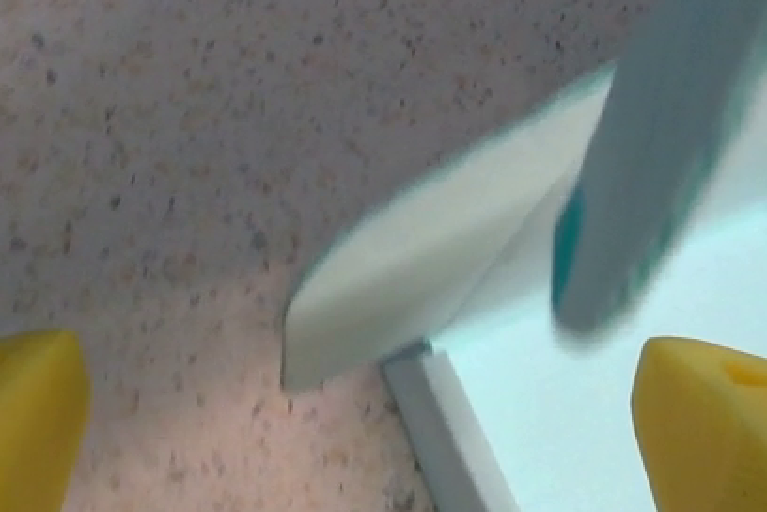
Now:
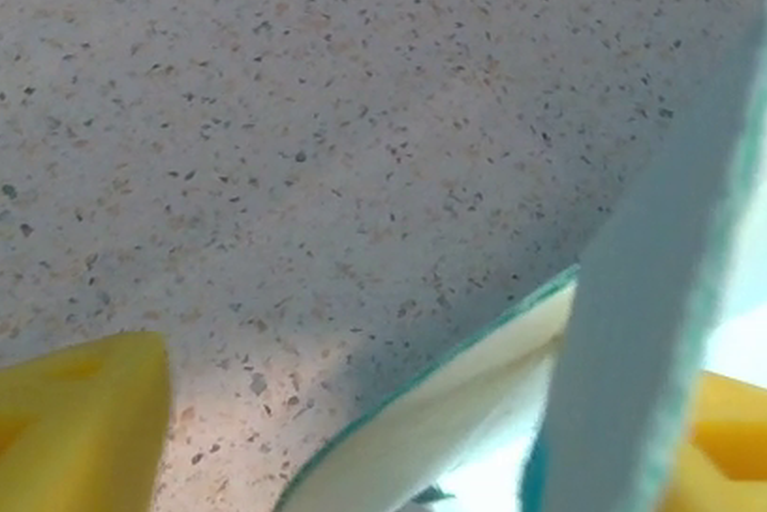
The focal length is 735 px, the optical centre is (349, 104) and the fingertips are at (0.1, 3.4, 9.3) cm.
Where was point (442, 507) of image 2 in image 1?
[430, 360]
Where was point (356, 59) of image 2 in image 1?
out of view
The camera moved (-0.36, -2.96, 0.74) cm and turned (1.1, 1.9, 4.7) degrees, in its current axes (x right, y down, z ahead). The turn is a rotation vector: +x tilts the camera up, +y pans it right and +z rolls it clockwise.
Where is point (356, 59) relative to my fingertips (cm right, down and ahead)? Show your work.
Match in image 1: out of view, so can't triangulate
Depth by eye ~ 23.0 cm
Right of the camera = (x - centre x) * depth / focal length = (356 - 349) * 23.0 / 735 = 0.2 cm
Down from the camera = (y - centre y) * depth / focal length = (59 - 104) * 23.0 / 735 = -1.4 cm
From the fingertips = (right, down, depth) - fingertips = (0.2, -1.4, 23.0) - (0.1, 3.4, 9.3) = (0.1, -4.8, 13.7) cm
Between the fingers? no
